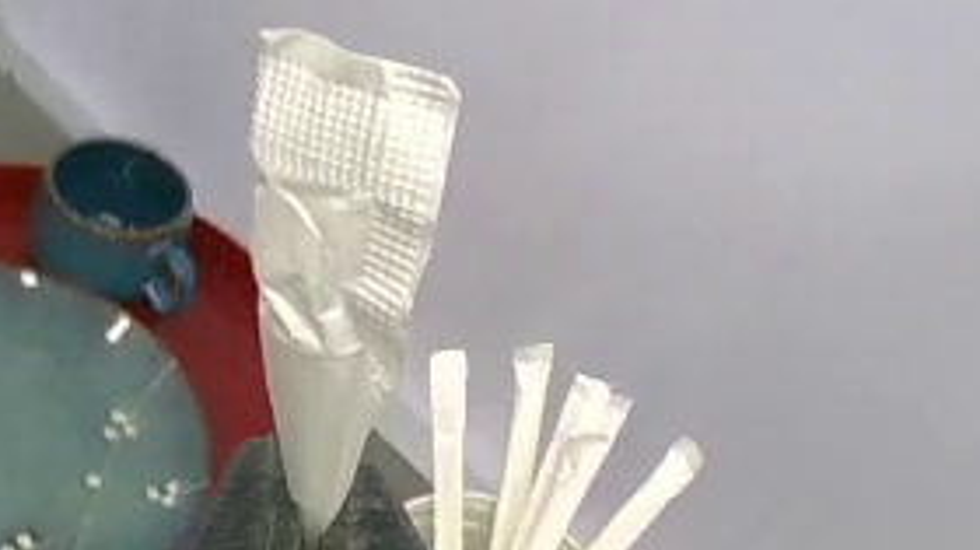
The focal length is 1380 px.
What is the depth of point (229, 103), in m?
0.788
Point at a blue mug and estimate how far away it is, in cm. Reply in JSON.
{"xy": [106, 222], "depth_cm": 74.6}
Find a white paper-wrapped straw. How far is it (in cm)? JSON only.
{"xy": [684, 460], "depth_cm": 52.5}
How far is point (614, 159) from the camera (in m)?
0.637
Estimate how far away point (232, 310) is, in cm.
77.0
